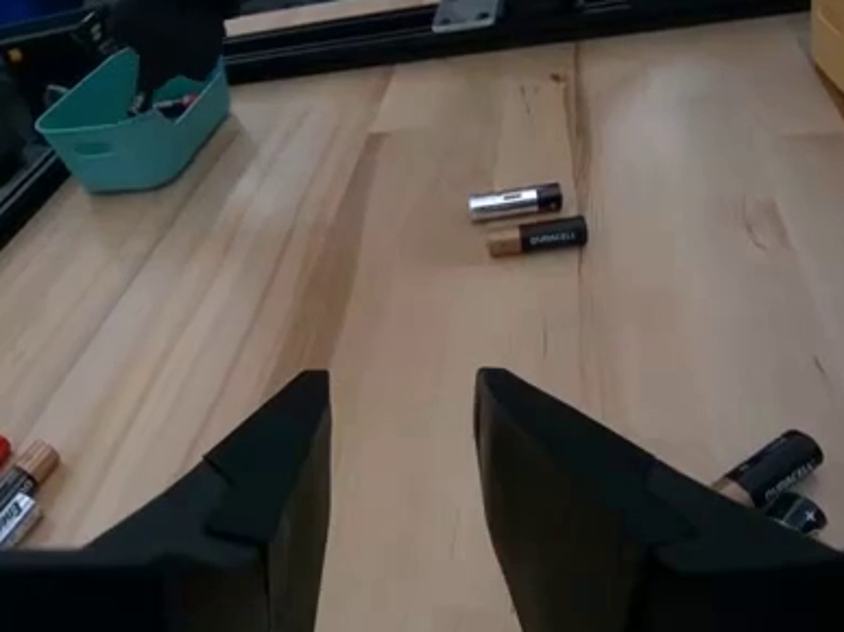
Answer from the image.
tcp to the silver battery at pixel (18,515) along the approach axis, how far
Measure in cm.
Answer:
14.3 centimetres
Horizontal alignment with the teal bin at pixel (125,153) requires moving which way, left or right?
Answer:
Left
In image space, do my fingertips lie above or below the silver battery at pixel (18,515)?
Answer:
Above
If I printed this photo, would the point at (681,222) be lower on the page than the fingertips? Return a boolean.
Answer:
False
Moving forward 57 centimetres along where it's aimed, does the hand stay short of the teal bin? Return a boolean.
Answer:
False
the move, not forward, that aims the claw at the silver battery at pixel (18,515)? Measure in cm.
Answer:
Left: 14.1 centimetres / down: 13.6 centimetres
